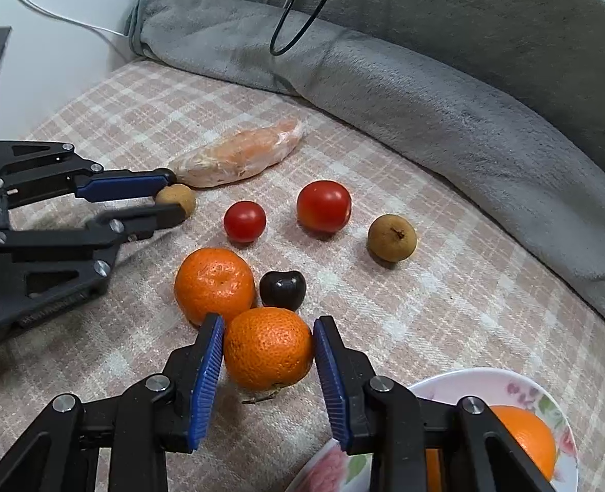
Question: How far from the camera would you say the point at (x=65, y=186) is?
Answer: Estimated at 5.6 inches.

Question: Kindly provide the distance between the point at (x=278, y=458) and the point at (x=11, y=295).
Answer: That's roughly 5.5 inches.

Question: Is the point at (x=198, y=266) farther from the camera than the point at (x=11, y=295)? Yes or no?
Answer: Yes.

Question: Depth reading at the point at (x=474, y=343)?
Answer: Around 6.5 inches.

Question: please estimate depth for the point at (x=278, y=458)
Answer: 5.0 inches, roughly.

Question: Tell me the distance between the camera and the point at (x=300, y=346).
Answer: The camera is 4.4 inches from the point at (x=300, y=346).

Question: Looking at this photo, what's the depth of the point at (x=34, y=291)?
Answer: Its depth is about 3.8 inches.

